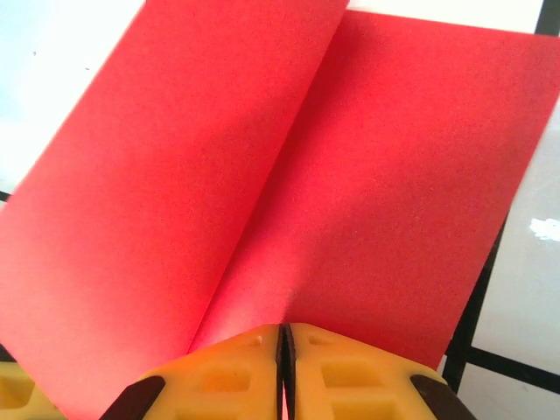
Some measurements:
### Distance of the spot at pixel (515, 261) from the lens? Use a full sentence.
Seen from the camera, the spot at pixel (515, 261) lies at a depth of 7.0 centimeters.

### The spot at pixel (304, 353) is how far from the spot at pixel (468, 164)? Use a full sentence.
The 3D distance between the spot at pixel (468, 164) and the spot at pixel (304, 353) comes to 5.1 centimeters.

### Estimate the camera's range to the spot at pixel (230, 351). Use a full sentence.
The spot at pixel (230, 351) has a depth from the camera of 7.3 centimeters.

### How long would a straight line from the spot at pixel (515, 261) to the spot at pixel (445, 148) be? Use a full sentence.
A straight line from the spot at pixel (515, 261) to the spot at pixel (445, 148) would be 2.7 centimeters long.

